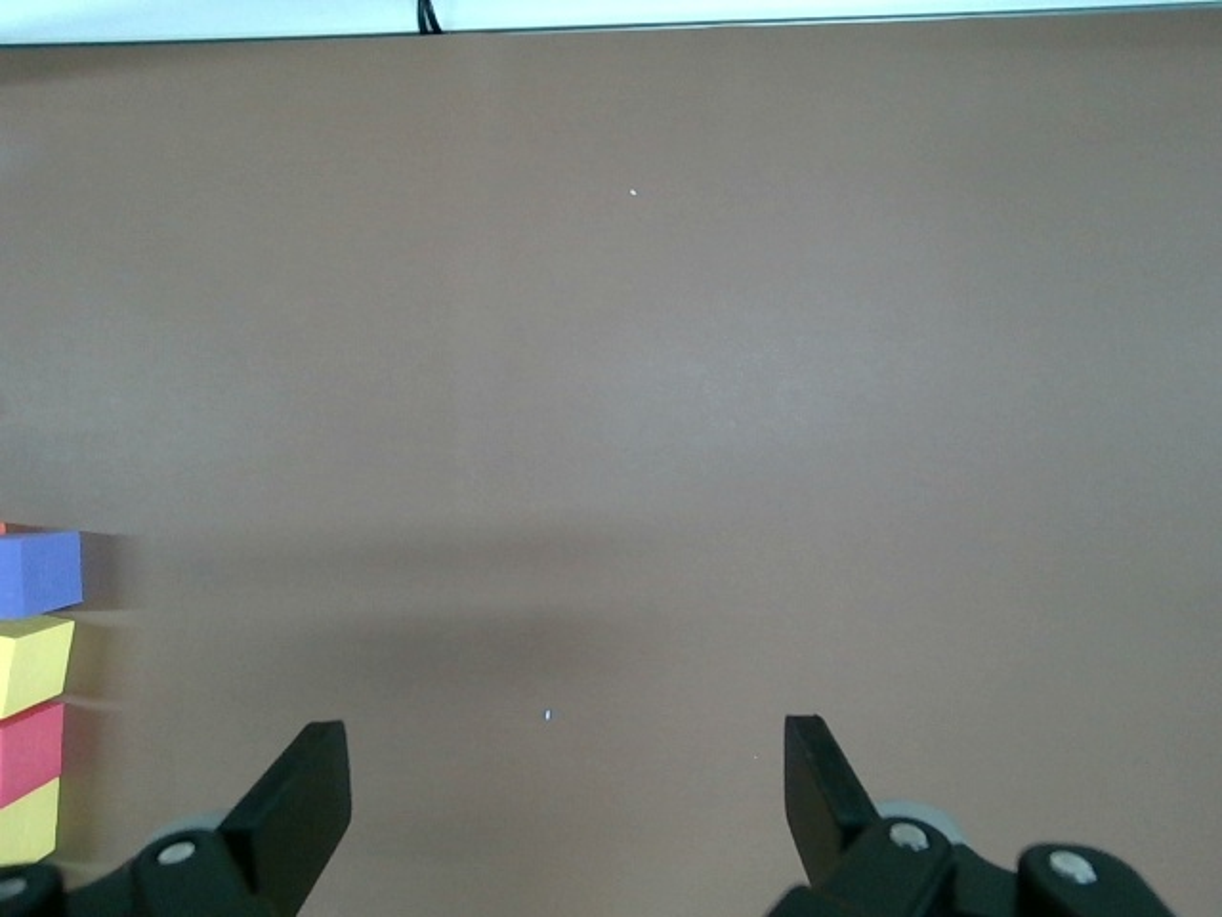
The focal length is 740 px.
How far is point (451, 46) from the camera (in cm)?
59.6
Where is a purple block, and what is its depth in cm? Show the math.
Pixel: (39, 570)
Opposite edges: (42, 533), (42, 614)
Size in pixels = 614 - 533 = 81 px
Physical size: about 6.2 cm
Distance = focal length * physical size / size in pixels = 740 * 6.2 / 81 = 56.6 cm
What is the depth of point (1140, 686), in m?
0.59
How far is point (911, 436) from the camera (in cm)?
59.2
